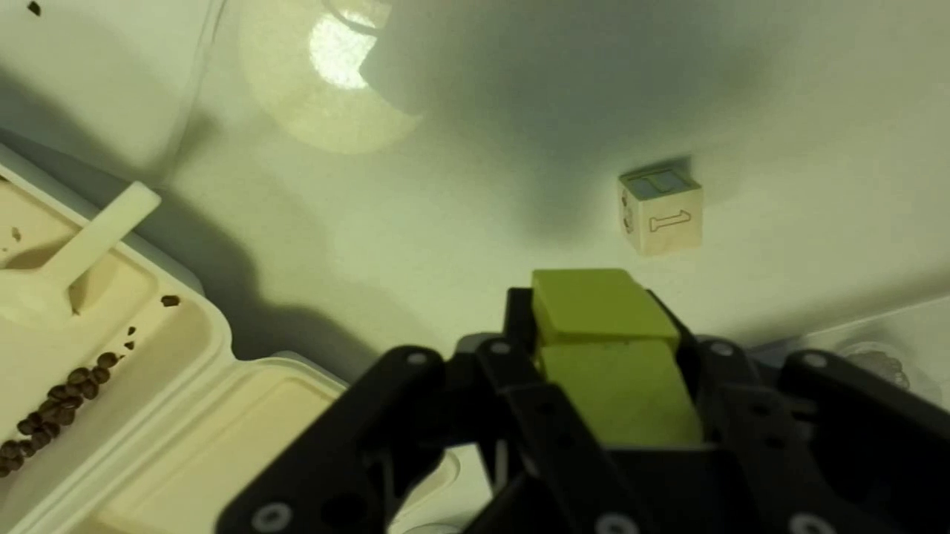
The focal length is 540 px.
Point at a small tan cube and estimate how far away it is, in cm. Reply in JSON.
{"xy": [661, 195], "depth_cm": 24.3}
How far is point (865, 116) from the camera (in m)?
0.262
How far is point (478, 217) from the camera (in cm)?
27.0
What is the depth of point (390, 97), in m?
0.235
